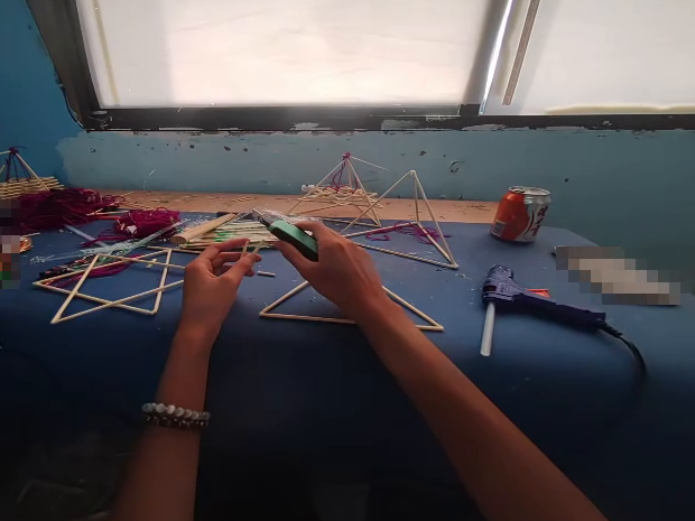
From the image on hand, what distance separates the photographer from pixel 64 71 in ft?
2.15

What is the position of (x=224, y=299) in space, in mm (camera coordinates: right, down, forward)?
(-123, 53, 357)

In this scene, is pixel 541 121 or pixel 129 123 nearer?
pixel 129 123

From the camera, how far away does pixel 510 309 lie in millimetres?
463

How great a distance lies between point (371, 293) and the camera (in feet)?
1.27

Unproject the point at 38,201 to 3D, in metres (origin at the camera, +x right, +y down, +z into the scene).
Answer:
(-0.620, -0.144, 0.589)

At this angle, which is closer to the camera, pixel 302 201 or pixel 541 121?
pixel 302 201

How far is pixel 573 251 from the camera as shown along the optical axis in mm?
662

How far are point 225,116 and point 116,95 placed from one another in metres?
0.29

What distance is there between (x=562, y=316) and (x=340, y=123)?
0.66 metres

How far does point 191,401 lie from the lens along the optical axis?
33.0cm

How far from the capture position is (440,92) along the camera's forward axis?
31.02 inches

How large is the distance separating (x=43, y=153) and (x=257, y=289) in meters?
0.95

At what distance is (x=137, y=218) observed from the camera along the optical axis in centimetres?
58.0

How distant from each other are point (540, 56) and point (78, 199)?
1057mm

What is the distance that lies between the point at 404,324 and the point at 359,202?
15.61 inches

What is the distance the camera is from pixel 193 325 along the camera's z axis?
1.102 ft

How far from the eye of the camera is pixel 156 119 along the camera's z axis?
30.34 inches

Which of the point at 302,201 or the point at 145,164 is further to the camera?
the point at 145,164

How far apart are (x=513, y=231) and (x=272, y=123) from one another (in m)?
0.60

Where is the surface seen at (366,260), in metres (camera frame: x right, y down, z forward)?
(0.018, -0.001, 0.408)
